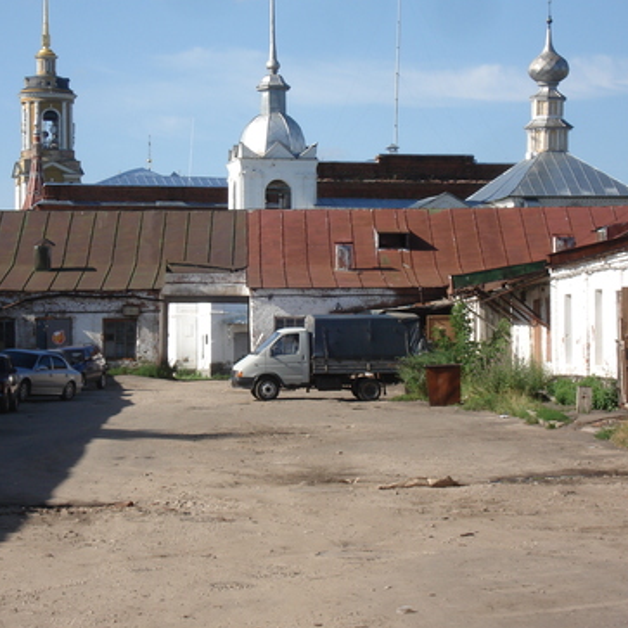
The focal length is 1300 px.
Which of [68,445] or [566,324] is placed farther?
[566,324]

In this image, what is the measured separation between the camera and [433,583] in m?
9.37

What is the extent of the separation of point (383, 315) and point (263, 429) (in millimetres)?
12459

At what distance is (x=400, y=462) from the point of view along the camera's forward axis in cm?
1824

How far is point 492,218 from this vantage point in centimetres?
5517

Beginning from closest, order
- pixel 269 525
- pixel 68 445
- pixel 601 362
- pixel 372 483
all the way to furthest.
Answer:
pixel 269 525
pixel 372 483
pixel 68 445
pixel 601 362

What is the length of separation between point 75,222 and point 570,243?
21.0m

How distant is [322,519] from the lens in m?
12.9

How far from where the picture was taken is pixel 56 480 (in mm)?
16393

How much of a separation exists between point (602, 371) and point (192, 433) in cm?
964

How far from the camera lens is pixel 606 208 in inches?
2212

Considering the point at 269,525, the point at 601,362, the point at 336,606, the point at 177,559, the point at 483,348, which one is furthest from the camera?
the point at 483,348

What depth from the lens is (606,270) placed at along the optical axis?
27.8m

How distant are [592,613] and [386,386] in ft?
95.0

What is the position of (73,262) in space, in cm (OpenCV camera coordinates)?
(-979, -211, 5273)

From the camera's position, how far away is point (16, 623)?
821 cm

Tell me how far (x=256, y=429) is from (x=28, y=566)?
13.9 m

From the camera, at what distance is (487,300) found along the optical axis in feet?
122

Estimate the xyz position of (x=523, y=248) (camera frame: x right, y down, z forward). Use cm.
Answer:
(857, -270, 5355)

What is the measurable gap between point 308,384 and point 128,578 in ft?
82.8

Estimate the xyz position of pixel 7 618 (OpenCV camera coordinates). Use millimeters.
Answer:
(-1967, 1955, 8380)

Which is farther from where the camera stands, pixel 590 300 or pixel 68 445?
pixel 590 300

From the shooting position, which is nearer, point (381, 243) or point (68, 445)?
point (68, 445)
